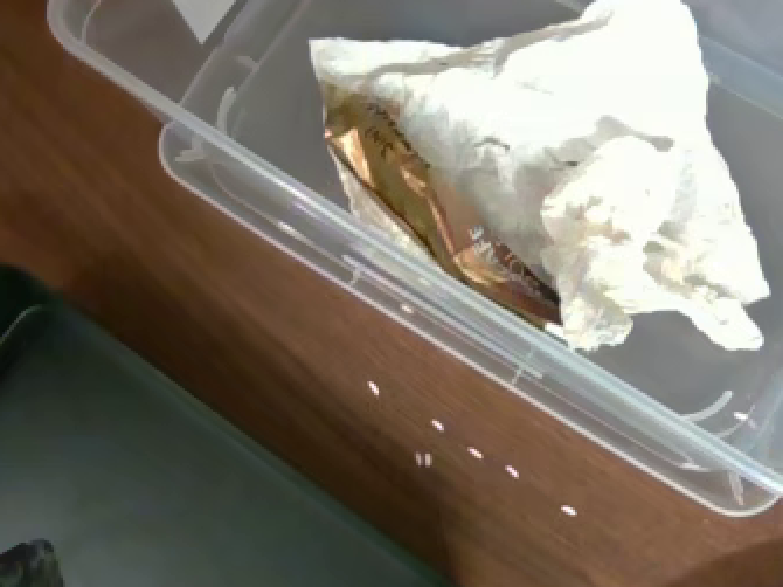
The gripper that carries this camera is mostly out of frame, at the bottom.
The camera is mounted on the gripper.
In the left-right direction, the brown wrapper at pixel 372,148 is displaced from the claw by 29 mm left.
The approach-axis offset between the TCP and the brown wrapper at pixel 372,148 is 265 mm.
